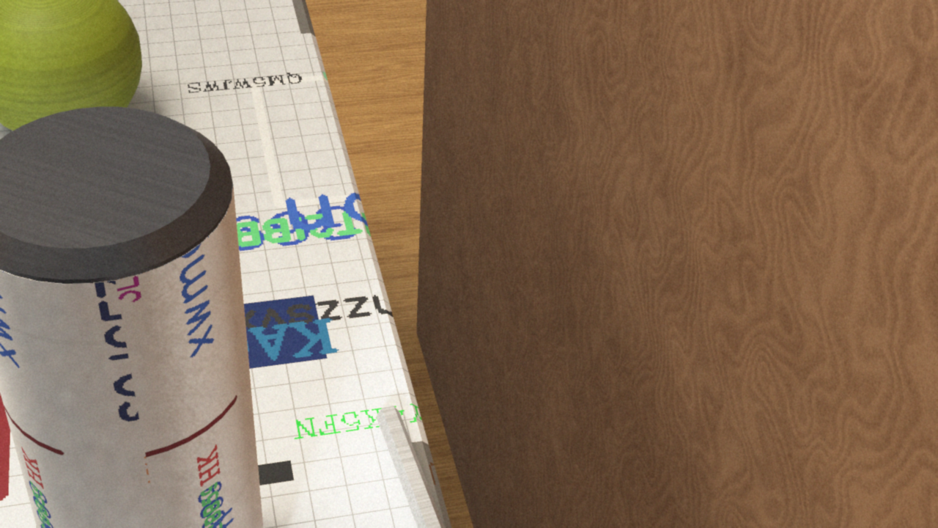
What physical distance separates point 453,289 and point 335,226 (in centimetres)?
65.5

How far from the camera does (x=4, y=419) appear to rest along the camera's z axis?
1.259ft

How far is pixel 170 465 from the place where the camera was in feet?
0.912

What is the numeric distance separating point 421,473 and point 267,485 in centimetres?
4.3

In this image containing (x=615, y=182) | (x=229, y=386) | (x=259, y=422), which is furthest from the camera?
(x=615, y=182)

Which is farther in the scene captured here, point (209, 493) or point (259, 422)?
point (259, 422)

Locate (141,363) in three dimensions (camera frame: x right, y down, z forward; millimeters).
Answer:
(-63, 19, 256)

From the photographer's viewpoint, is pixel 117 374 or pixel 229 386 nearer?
pixel 117 374

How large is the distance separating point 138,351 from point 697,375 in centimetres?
37.0

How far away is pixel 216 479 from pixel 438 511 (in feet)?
0.299

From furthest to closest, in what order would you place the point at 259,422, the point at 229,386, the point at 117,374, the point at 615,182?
the point at 615,182 → the point at 259,422 → the point at 229,386 → the point at 117,374

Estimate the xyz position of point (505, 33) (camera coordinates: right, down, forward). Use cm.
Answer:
(2.3, -14.7, 84.3)

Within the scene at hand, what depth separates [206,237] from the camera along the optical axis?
9.88 inches

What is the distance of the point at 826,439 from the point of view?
1.538 ft

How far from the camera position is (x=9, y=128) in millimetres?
471

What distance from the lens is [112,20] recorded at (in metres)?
0.462

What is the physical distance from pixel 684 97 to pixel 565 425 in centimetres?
30.5

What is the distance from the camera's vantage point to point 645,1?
1.945 feet

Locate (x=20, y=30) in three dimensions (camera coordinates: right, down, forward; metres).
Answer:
(-0.151, -0.079, 0.447)

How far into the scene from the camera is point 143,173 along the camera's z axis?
25.7cm

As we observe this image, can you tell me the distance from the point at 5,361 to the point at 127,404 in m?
0.026

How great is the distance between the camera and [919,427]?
406mm

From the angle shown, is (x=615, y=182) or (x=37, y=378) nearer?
(x=37, y=378)
